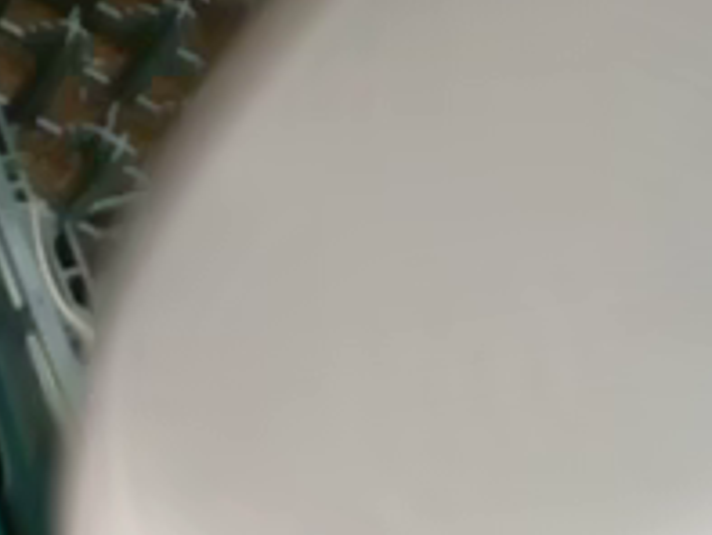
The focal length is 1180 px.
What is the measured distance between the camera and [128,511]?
12.3 cm

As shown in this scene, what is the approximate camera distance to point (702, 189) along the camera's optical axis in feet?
0.52

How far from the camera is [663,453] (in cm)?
18.9

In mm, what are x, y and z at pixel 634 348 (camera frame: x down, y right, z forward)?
(11, 37, 172)

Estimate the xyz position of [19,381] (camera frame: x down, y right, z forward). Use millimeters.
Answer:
(43, -125, 427)

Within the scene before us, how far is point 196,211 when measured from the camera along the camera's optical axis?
4.02 inches

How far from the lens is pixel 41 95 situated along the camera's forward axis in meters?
0.52

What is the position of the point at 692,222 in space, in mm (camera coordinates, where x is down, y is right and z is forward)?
(-6, 42, 160)

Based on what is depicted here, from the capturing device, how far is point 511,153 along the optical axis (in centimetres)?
13.3

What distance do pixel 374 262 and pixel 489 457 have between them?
0.05 m

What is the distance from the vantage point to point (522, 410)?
0.17m

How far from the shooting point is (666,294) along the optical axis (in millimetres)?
168

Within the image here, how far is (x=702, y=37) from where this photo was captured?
0.14m
